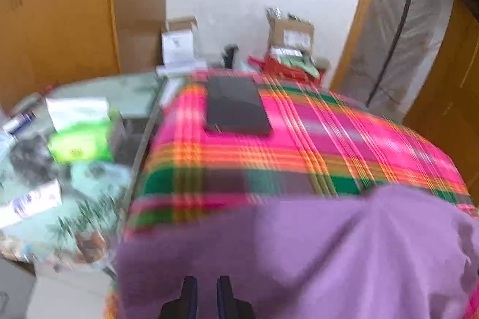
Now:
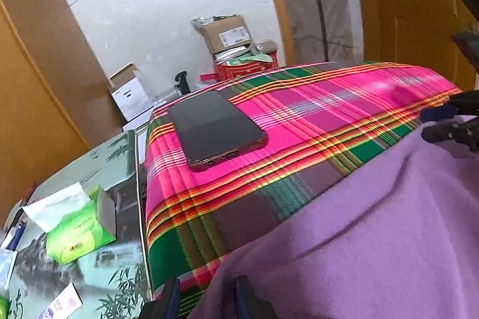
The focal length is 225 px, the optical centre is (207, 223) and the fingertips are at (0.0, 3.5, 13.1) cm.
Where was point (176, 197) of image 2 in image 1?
[183, 146]
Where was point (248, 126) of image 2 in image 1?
[262, 118]
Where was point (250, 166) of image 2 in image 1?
[248, 149]
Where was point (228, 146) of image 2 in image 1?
[240, 126]
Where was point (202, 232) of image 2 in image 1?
[190, 181]
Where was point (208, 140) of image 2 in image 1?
[227, 114]
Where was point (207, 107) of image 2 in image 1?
[239, 88]
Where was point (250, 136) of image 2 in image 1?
[260, 127]
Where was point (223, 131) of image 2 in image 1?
[242, 114]
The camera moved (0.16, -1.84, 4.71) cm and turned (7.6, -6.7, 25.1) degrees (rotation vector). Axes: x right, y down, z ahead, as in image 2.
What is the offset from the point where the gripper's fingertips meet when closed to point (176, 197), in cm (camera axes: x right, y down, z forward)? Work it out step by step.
Same point in image 1: (183, 146)
Lens distortion: too large to triangulate
Depth by eye ≈ 17.9 cm
Right of the camera = (x - centre x) * depth / focal length = (176 - 207) * 17.9 / 225 = -2.5 cm
Down from the camera = (y - centre y) * depth / focal length = (197 - 223) * 17.9 / 225 = -2.1 cm
From the fingertips = (right, down, depth) - fingertips = (-2.5, -2.1, 17.9) - (0.0, 3.5, 13.1) = (-2.5, -5.6, 4.8) cm
Between the fingers? no
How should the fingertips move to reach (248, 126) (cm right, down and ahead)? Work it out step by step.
Same point in image 1: (262, 118)
Lens distortion: too large to triangulate
Depth by eye ≈ 20.3 cm
Right of the camera ≈ 4.0 cm
Down from the camera ≈ -9.5 cm
From the fingertips = (right, down, depth) - fingertips = (4.0, -9.5, 20.3) - (0.0, 3.5, 13.1) = (4.0, -13.0, 7.2) cm
Between the fingers? no
